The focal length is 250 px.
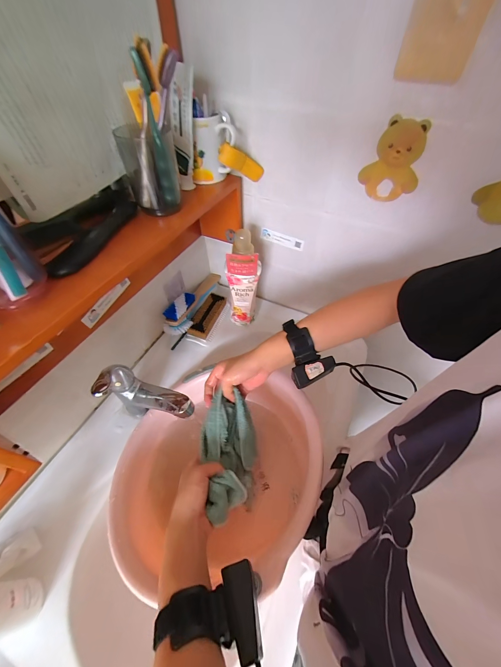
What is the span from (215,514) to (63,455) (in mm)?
323

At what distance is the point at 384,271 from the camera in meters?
0.518

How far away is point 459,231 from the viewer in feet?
1.366

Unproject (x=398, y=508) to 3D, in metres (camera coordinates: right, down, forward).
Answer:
(0.113, 0.134, 0.193)

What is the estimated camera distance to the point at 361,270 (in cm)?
53.5

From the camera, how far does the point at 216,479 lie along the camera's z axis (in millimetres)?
348

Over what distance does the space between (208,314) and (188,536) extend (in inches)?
18.30

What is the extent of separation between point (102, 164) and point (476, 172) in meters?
0.518

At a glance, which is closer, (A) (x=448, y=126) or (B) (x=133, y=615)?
(A) (x=448, y=126)

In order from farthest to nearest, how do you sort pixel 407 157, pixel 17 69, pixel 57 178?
pixel 407 157 > pixel 57 178 > pixel 17 69

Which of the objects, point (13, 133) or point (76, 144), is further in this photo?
point (76, 144)

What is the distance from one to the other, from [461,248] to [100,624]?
31.84 inches

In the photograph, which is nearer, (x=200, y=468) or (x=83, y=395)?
(x=200, y=468)

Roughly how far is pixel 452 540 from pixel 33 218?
47.3 cm

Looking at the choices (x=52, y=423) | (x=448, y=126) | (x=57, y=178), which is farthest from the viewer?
(x=52, y=423)

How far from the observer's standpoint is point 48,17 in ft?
0.841

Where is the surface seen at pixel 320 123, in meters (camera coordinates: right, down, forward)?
(0.109, -0.324, 0.395)

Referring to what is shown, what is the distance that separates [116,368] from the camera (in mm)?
421

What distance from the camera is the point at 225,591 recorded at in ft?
0.848

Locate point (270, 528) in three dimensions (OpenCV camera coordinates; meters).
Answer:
(0.035, 0.338, 0.438)

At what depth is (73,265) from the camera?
30.9cm

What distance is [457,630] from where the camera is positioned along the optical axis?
0.380ft

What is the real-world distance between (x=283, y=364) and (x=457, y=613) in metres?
0.313
